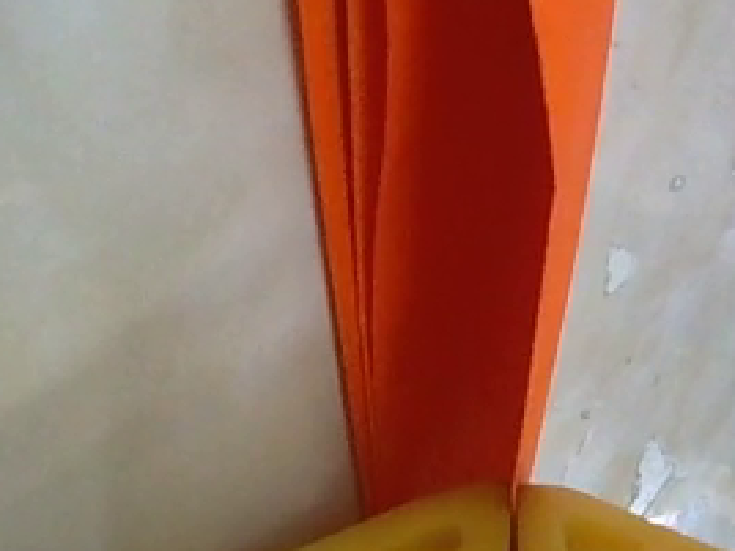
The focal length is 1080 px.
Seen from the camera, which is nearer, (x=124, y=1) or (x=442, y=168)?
(x=124, y=1)

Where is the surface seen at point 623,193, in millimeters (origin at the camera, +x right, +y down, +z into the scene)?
(29, -9, 118)

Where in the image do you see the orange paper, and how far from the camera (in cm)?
(456,165), 7.9 cm

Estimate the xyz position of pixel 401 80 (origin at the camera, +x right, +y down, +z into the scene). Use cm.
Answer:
(0.2, -1.4, 7.5)

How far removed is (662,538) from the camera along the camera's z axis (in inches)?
3.21

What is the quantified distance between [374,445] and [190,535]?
1.8cm

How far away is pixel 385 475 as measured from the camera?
90mm

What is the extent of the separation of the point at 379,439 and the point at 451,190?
2.2cm

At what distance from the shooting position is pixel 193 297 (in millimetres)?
69

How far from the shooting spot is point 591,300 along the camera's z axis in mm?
118

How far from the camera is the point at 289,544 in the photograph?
86 mm

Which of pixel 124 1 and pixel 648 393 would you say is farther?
pixel 648 393

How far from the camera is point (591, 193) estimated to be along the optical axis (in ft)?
0.36

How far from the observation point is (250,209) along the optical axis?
7.1 cm

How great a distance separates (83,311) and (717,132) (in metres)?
0.10

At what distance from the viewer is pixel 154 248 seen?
0.215 ft
